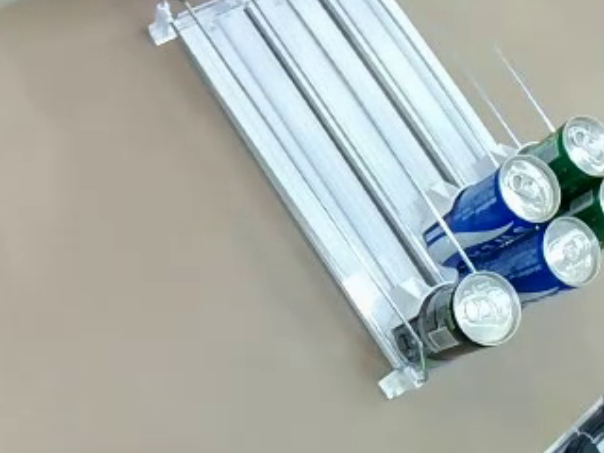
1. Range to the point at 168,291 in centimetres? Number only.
52.4
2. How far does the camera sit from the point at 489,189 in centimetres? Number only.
47.5
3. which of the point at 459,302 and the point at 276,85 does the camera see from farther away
point at 276,85
